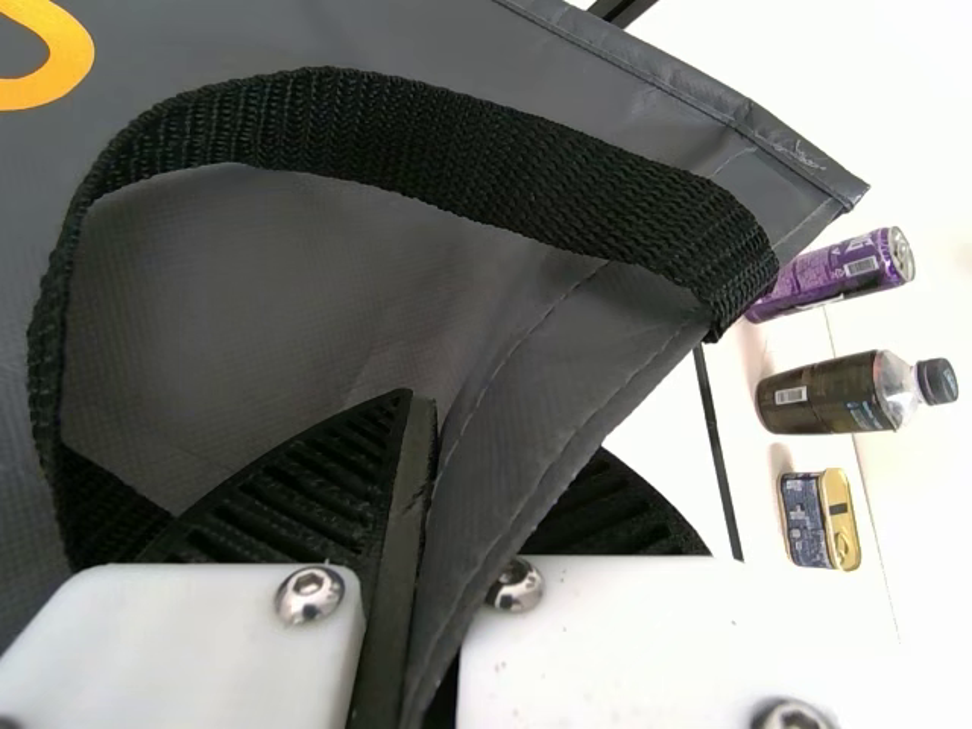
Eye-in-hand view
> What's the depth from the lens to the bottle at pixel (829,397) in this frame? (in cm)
56.1 centimetres
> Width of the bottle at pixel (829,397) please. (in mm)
73 millimetres
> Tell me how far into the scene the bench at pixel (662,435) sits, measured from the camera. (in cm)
51.6 centimetres
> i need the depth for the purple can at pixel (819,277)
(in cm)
56.8 centimetres
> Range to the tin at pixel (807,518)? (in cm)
58.7 centimetres
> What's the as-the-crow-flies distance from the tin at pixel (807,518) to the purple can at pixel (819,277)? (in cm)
24.0 centimetres
